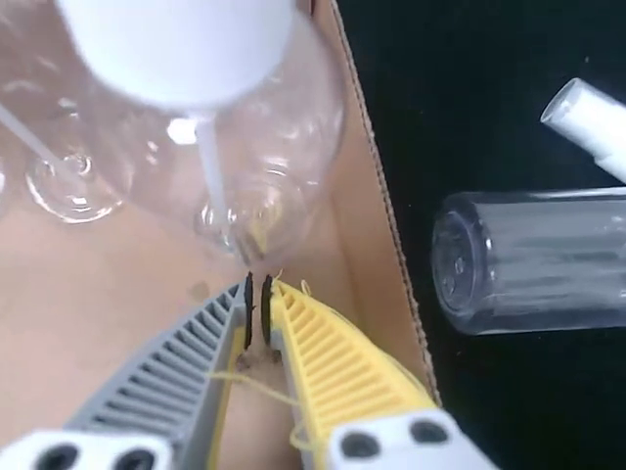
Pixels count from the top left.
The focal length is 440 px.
Of the spot at (x=152, y=352) and the spot at (x=500, y=435), the lower depth value goes to the spot at (x=152, y=352).
The camera is separated from the spot at (x=478, y=410) by 14.7 cm.
Between the spot at (x=245, y=329) and the spot at (x=183, y=192), the nearer to the camera turns out to be the spot at (x=245, y=329).
The distance from the spot at (x=176, y=213) to the spot at (x=245, y=329) is 5.6 cm.
The spot at (x=100, y=254) sits 15.5 cm from the camera.
The spot at (x=176, y=213) has a depth from the camera of 15.7 cm.
